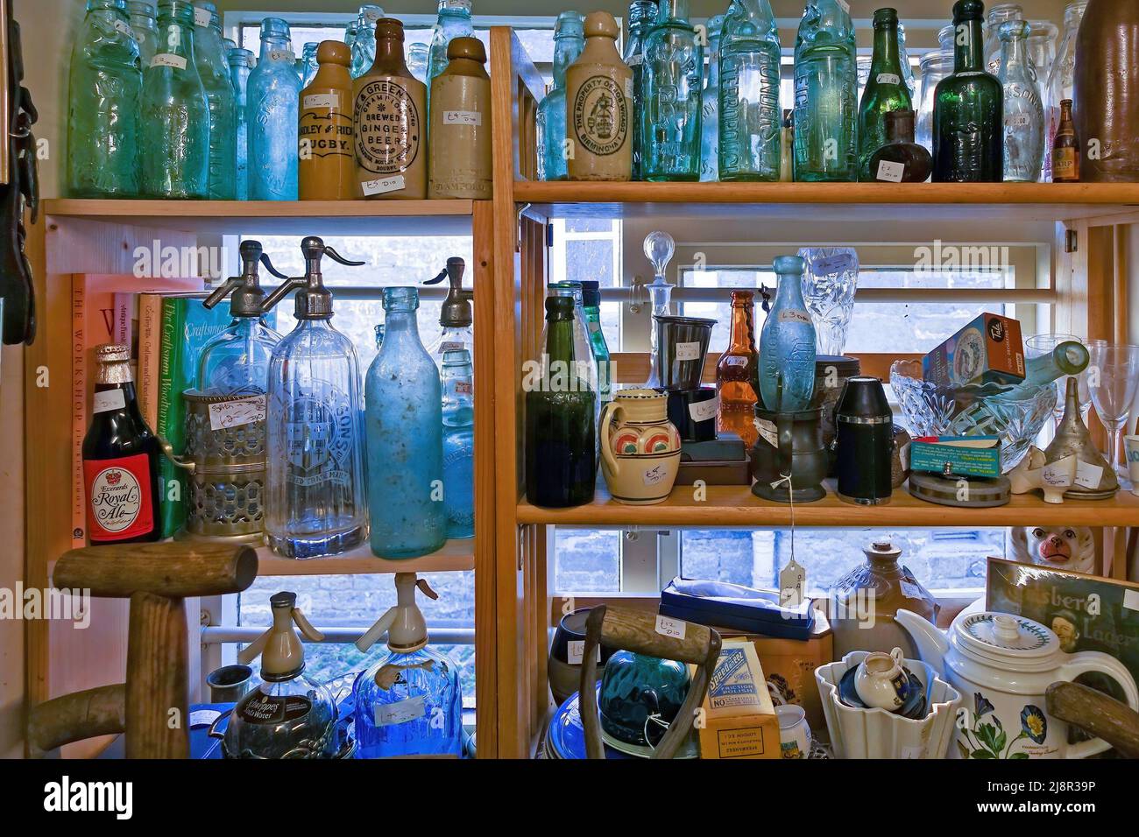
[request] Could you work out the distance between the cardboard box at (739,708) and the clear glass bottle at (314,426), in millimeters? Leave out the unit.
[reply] 507
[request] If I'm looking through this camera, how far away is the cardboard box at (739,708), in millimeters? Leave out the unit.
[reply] 833
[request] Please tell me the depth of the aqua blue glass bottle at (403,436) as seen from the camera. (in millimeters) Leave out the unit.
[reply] 834
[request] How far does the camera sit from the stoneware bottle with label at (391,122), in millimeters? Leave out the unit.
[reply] 807
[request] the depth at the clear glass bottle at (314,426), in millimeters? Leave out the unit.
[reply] 841
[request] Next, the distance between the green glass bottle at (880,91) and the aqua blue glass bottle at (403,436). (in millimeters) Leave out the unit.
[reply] 613
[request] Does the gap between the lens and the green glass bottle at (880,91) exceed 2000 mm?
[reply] no
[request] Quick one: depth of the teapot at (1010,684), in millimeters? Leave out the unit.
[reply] 823
